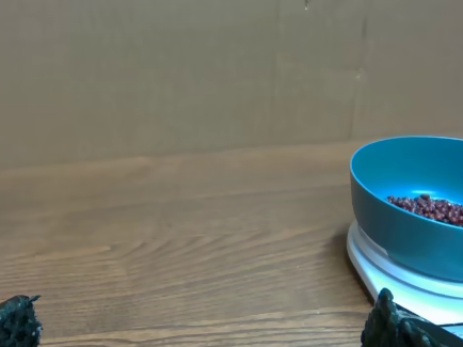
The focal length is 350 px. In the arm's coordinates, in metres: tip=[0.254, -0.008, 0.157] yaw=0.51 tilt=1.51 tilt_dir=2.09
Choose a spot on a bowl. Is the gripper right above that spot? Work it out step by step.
Bowl: pixel (451, 214)
Where the gripper would land: below the picture
Offset right in the picture ≈ 0.224 m
Offset up in the picture ≈ 0.205 m
Picture right, in the arm's axes = (cos(yaw), sin(yaw)) = (cos(0.51), sin(0.51)) = (0.873, 0.488)
Picture up, in the arm's axes = (-sin(yaw), cos(yaw)) = (-0.488, 0.873)
Move = offset right × picture right + offset up × picture up = 0.224 × (0.873, 0.488) + 0.205 × (-0.488, 0.873) = (0.096, 0.288) m
New position = tip + move = (0.254, -0.008) + (0.096, 0.288) = (0.350, 0.280) m
Distance to move = √(0.096² + 0.288²) = 0.304 m
Lined up (within 0.02 m)? 0.304 ≥ 0.02, so no
